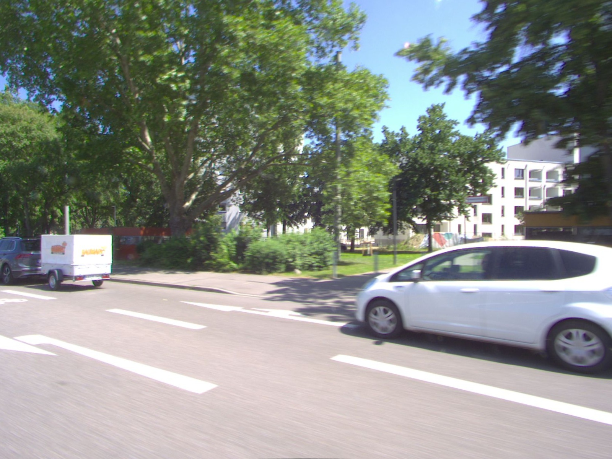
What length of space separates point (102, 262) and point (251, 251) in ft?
18.2

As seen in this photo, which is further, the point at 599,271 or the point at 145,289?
the point at 145,289

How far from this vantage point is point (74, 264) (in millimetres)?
11176

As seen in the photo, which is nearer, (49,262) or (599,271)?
(599,271)

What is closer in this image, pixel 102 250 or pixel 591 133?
pixel 591 133

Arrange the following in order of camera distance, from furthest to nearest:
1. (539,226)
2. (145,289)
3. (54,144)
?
(54,144) → (539,226) → (145,289)

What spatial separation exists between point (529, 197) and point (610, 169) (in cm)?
5785

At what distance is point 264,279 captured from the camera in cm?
1334

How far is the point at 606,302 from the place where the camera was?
168 inches

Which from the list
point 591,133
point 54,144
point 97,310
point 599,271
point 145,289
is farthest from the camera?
point 54,144

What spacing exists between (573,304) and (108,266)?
11.9 m

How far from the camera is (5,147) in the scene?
101 ft

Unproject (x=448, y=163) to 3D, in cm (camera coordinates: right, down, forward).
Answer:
(1221, -546, 3247)

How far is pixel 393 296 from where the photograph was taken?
5751 mm

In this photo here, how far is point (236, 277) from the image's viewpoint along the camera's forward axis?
1389cm

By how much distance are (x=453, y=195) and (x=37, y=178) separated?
105ft

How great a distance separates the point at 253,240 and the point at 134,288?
5.22 m

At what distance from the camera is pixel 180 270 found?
54.8 ft

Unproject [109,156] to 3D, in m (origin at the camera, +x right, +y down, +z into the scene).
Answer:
(-10.65, -3.81, 20.38)

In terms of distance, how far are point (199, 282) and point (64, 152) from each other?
21236 millimetres

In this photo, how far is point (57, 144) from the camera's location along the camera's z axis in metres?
26.3

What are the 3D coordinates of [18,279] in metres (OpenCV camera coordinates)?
(-9.83, 1.63, 12.70)

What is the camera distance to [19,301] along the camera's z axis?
9.14m
